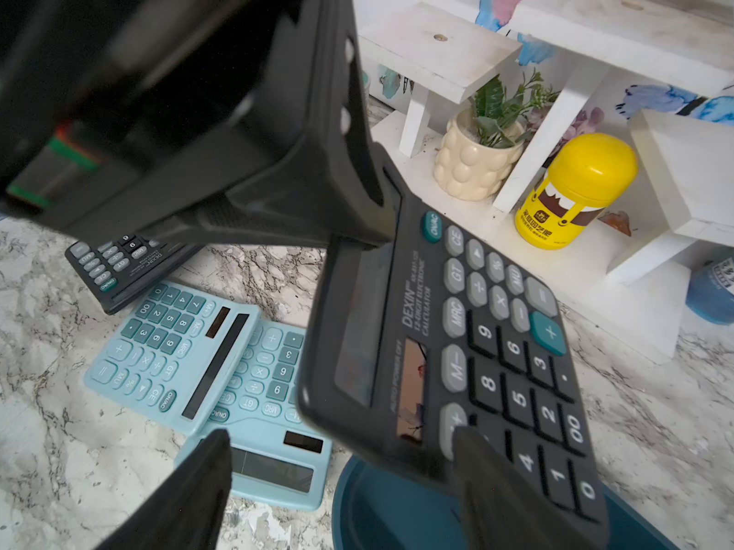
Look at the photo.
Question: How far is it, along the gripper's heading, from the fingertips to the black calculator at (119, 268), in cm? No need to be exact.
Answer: 24 centimetres

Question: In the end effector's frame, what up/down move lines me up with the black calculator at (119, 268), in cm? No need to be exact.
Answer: down by 6 centimetres

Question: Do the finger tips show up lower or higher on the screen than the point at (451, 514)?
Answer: higher

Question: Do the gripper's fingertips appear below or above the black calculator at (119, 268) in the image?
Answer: below

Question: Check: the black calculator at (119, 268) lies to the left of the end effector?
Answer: yes

